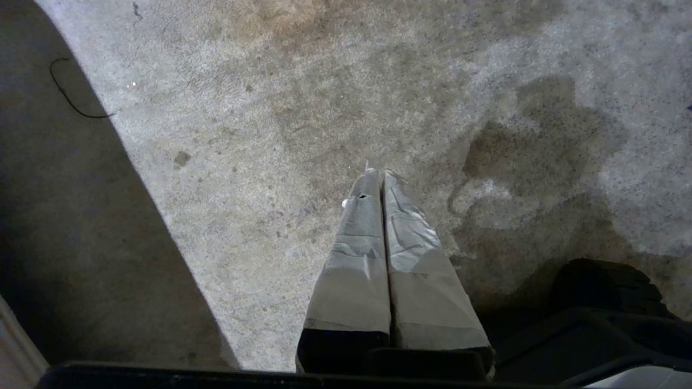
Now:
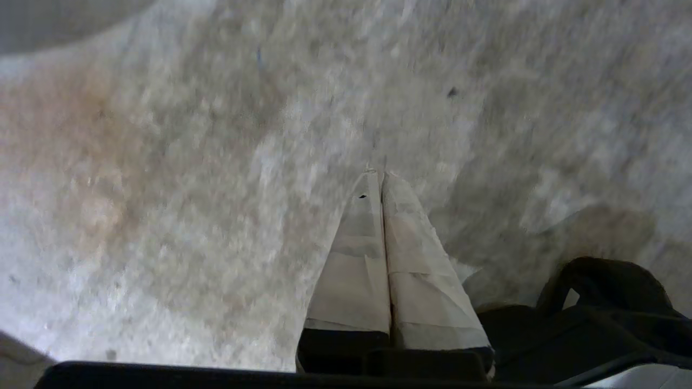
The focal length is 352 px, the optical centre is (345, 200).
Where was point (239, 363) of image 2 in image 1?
[265, 346]
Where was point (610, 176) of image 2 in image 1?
[663, 201]
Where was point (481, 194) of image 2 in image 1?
[536, 204]
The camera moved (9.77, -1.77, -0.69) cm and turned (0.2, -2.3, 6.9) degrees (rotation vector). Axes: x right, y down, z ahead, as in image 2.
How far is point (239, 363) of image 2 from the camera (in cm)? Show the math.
In image 1: (265, 346)
Lens distortion: small
Corrected for the turn = (265, 346) rotated by (-0.2, 2.3, -6.9) degrees = (298, 354)
Disparity in x = 298 - 239 = 59 px
Pixels from centre = 298 - 345 = -47 px
Depth = (focal length * move right - pixels from centre * move ahead) / disparity = (352 * 9.77 - (-47) * (-0.69)) / 59 = (3439.04 - 32.43) / 59 = 3406.61 / 59 = 57.7 cm
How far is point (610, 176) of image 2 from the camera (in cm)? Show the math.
In image 1: (663, 201)
Lens distortion: small
Corrected for the turn = (663, 201) rotated by (-0.2, 2.3, -6.9) degrees = (687, 162)
Disparity in x = 687 - 610 = 77 px
Pixels from centre = 687 - 345 = 342 px
Depth = (focal length * move right - pixels from centre * move ahead) / disparity = (352 * 9.77 - 342 * (-0.69)) / 77 = (3439.04 - (-235.98)) / 77 = 3675.02 / 77 = 47.7 cm
